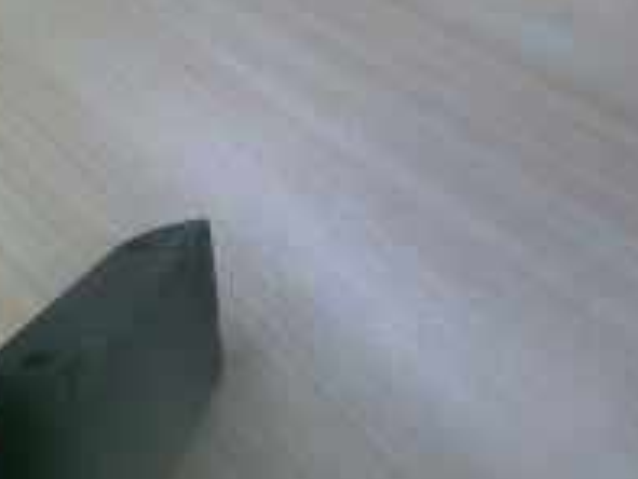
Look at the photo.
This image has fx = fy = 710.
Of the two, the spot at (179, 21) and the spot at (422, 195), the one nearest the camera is the spot at (422, 195).
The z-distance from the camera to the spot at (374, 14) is 135 mm.
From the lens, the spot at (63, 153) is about 129 mm away.
